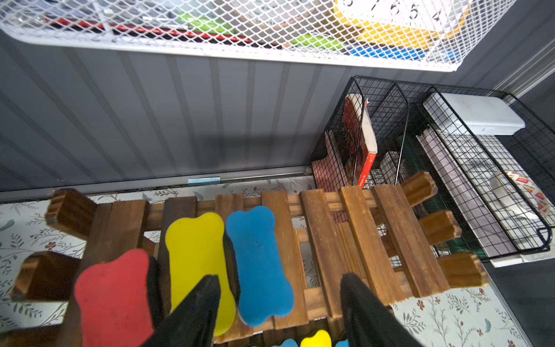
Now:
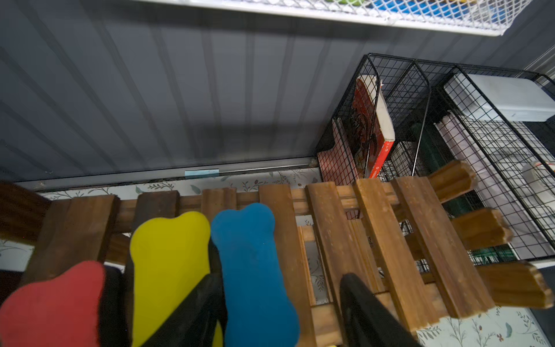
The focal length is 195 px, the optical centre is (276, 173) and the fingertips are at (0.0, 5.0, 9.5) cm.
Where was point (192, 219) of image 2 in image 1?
[210, 218]
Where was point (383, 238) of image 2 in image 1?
[361, 234]
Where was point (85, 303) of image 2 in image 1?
[137, 278]
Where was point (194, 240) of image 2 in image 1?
[213, 235]
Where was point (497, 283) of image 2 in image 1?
[450, 269]
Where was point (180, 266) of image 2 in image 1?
[204, 252]
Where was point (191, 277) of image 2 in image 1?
[211, 263]
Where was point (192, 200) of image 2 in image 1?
[207, 204]
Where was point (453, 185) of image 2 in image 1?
[419, 192]
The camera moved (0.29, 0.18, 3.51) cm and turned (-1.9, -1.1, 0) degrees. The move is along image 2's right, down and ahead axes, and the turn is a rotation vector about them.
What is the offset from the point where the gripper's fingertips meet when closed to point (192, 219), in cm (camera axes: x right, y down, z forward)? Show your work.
Same point in image 1: (210, 218)
Lens distortion: small
With the camera's turn undone = (210, 218) rotated by (1.9, 1.1, 0) degrees = (215, 211)
Disparity in x = 215 - 192 = 23 px
Pixels from centre = 215 - 276 = -61 px
Depth = (focal length * move right - pixels from centre * move ahead) / disparity = (195 * 0.29 - (-61) * 3.51) / 23 = (56.55 - (-214.11)) / 23 = 270.66 / 23 = 11.8 cm
Right of the camera ~ -5.1 cm
Down from the camera ~ 2.6 cm
Offset = (right, down, depth) - fingertips = (-5.1, 2.6, 11.8) - (0.0, 5.0, 9.5) = (-5.1, -2.4, 2.3) cm
Would the fingertips close on that exact spot? no
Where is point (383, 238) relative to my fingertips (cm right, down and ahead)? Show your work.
Same point in image 1: (361, 234)
Lens distortion: small
With the camera's turn undone = (361, 234) rotated by (1.9, 1.1, 0) degrees = (365, 227)
Disparity in x = 365 - 383 = -18 px
Pixels from centre = 365 - 276 = 89 px
Depth = (focal length * move right - pixels from centre * move ahead) / disparity = (195 * 0.29 - 89 * 3.51) / (-18) = (56.55 - 312.39) / (-18) = -255.84 / (-18) = 14.2 cm
Right of the camera ~ 7.8 cm
Down from the camera ~ 4.5 cm
Offset = (right, down, depth) - fingertips = (7.8, 4.5, 14.2) - (0.0, 5.0, 9.5) = (7.8, -0.5, 4.7) cm
Would the fingertips close on that exact spot? no
